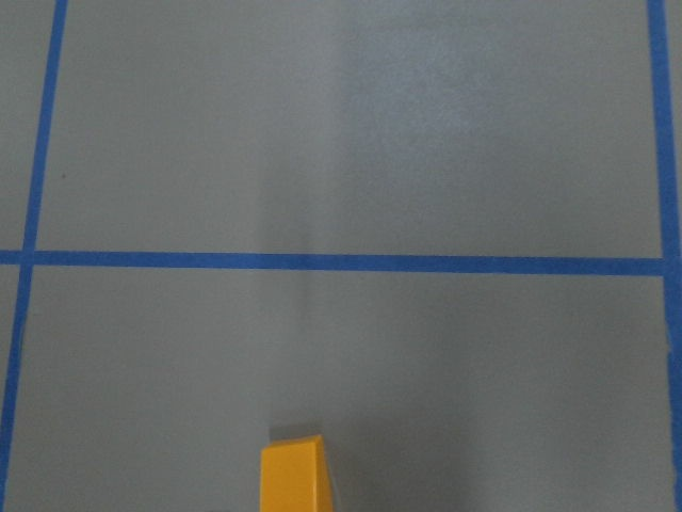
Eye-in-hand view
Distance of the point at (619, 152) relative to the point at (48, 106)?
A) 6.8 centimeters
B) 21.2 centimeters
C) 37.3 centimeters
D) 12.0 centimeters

C

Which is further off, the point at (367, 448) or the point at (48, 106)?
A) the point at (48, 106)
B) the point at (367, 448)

A

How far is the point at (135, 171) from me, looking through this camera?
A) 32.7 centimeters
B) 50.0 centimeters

A

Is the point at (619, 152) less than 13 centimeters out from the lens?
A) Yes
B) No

B

